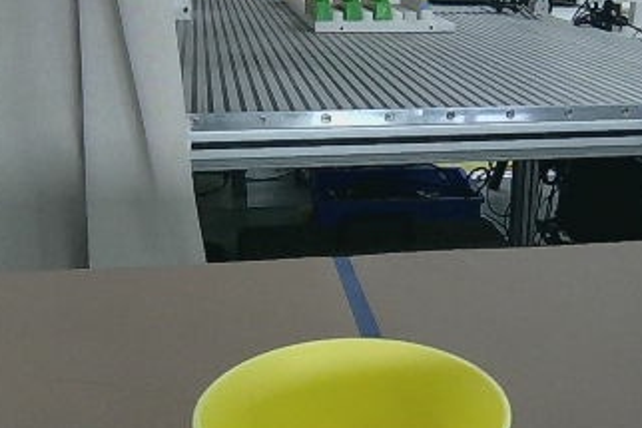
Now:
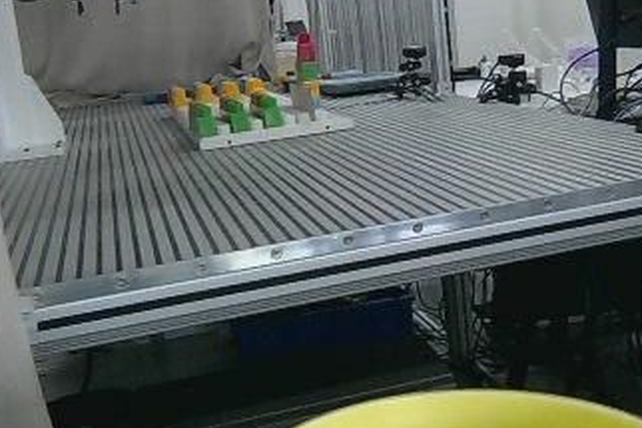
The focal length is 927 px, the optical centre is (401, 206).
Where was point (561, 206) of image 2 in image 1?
[637, 115]
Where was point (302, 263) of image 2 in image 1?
[409, 129]
